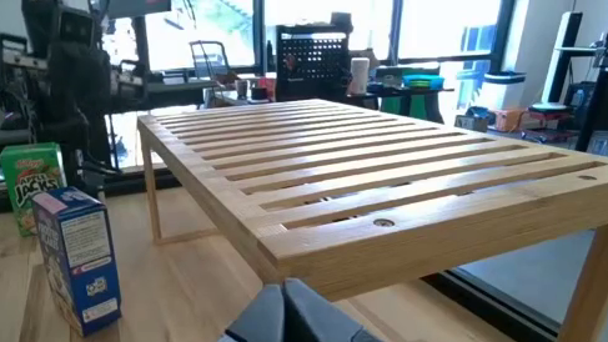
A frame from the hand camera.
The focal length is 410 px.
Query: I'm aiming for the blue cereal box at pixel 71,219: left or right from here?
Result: left
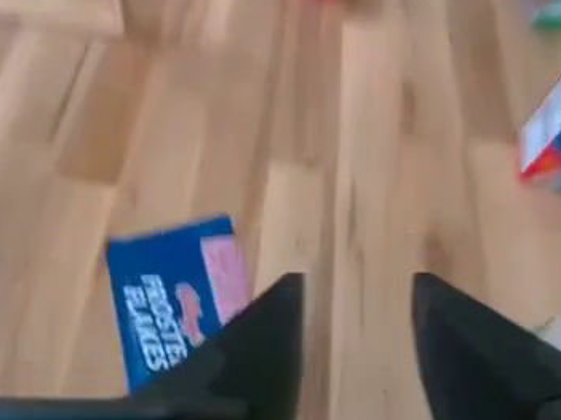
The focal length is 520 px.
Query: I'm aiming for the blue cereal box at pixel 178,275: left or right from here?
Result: left
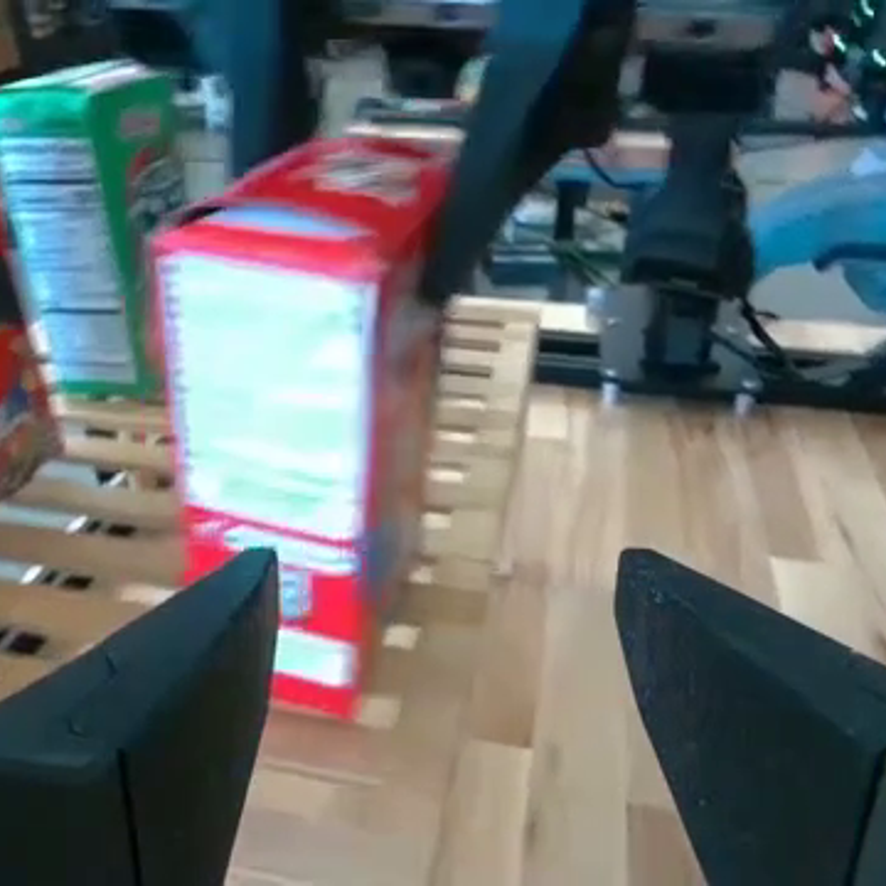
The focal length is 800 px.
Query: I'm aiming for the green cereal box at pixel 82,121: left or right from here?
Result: left
